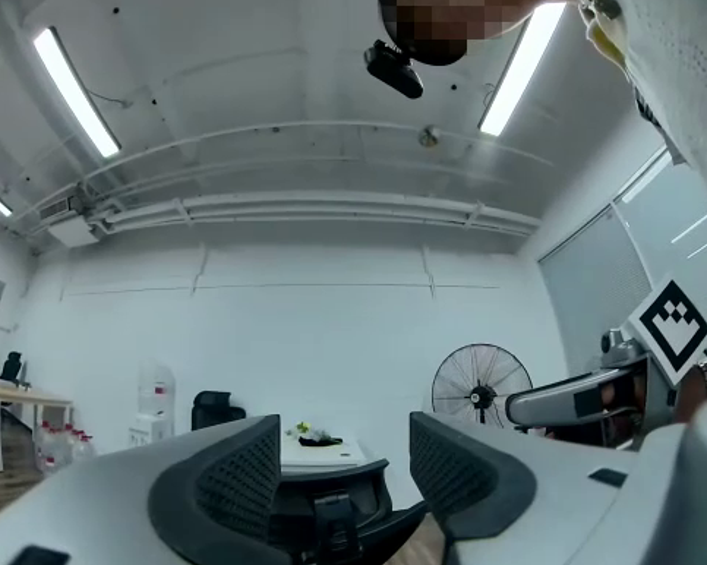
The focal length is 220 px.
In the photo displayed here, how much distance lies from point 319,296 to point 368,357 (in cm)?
82.1

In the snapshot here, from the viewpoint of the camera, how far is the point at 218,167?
2.282 metres

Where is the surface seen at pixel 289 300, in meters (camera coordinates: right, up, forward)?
(-0.684, -0.188, 2.292)

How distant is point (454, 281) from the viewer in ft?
8.470

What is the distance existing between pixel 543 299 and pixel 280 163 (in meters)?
3.617

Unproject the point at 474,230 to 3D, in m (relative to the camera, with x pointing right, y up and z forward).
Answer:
(1.790, 0.796, 3.062)

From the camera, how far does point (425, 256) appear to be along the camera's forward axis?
2.720 m

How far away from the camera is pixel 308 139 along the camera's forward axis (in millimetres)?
2682

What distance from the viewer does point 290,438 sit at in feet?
5.216

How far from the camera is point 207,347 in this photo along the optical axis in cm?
196.6

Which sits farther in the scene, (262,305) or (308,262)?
(308,262)

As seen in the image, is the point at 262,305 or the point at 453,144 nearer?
the point at 262,305

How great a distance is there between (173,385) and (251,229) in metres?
2.074

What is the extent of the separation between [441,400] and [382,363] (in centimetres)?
64.3

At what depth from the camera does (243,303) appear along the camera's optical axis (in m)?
2.233

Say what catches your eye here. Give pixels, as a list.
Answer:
- chair (333, 523)

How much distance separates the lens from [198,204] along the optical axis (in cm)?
201.6
